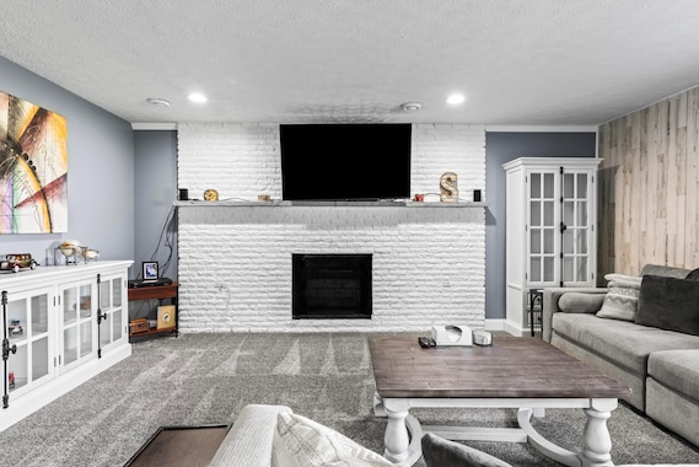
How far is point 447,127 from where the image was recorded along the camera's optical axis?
15.6 feet

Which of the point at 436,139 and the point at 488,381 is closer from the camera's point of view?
the point at 488,381

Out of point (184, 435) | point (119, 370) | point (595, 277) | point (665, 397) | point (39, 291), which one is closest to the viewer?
point (184, 435)

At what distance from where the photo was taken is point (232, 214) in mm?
4785

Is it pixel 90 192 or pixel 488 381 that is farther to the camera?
pixel 90 192

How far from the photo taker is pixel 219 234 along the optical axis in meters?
4.78

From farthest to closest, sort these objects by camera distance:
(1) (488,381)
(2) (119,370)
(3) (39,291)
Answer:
(2) (119,370)
(3) (39,291)
(1) (488,381)

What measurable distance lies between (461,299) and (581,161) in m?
2.03

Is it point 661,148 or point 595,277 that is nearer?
point 661,148

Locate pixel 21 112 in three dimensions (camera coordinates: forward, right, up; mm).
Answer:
(3044, -2410, 892)

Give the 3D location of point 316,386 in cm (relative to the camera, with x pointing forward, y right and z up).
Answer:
(306, -24, -114)

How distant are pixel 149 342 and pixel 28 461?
2.26 meters

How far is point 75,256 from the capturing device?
11.3ft

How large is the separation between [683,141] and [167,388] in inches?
186

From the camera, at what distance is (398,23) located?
2.38 meters

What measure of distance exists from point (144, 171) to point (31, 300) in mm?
2394

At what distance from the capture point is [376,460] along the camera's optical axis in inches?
29.0

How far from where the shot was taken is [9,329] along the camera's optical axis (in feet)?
8.36

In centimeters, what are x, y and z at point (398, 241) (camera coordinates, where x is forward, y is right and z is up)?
(480, 58, -9)

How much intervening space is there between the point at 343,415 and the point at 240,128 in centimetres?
344

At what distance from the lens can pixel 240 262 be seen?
4796mm

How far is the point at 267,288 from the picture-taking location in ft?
15.7

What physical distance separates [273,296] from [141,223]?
1752mm
